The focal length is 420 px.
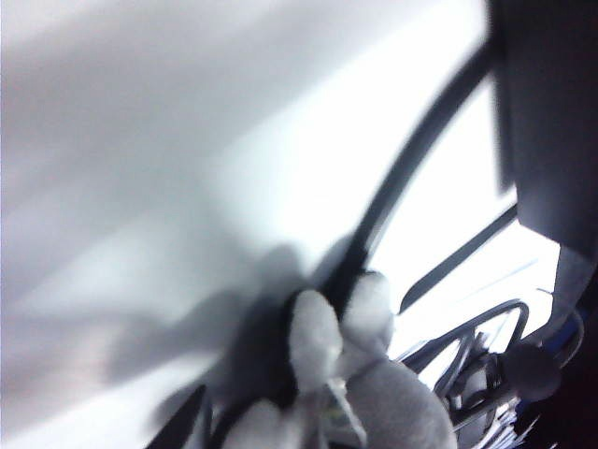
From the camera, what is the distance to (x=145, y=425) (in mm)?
115

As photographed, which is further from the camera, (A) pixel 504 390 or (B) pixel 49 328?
(A) pixel 504 390

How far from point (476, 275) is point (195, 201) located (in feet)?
0.595

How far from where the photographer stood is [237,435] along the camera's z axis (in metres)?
0.109

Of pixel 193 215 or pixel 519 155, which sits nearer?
pixel 193 215

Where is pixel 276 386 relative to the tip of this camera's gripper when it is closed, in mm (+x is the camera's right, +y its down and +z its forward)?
(-1, 21, 56)

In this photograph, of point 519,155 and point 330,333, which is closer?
point 330,333

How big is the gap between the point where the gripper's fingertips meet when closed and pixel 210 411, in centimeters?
2.0

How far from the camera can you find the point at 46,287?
75 millimetres

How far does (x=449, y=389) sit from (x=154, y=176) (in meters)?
0.280

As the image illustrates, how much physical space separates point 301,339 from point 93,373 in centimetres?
4.9

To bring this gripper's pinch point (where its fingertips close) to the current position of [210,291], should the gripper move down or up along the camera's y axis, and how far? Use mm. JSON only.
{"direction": "up", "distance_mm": 21}

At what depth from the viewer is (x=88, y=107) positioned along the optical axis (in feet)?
0.206

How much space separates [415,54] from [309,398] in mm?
87

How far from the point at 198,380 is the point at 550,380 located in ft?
0.867

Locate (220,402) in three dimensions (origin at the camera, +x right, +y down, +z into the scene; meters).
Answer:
(-0.026, 0.056, 0.134)

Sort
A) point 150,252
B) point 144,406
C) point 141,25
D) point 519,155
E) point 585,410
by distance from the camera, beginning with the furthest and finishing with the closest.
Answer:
point 585,410, point 519,155, point 144,406, point 150,252, point 141,25

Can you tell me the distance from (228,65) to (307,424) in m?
0.084

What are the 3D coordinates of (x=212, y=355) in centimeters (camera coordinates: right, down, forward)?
(-2.5, 3.6, 11.7)

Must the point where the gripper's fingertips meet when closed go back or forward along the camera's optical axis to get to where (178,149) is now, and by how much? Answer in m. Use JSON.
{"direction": "back", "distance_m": 0.020}

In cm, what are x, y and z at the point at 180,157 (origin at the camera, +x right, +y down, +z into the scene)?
(-2.2, -1.2, 7.7)

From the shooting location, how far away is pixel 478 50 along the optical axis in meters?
0.112

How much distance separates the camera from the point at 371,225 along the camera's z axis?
0.127m

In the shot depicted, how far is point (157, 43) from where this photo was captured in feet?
0.210

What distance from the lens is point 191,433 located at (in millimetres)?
82

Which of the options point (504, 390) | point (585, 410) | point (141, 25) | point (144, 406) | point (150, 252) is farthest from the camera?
point (585, 410)

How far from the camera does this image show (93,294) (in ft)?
0.267
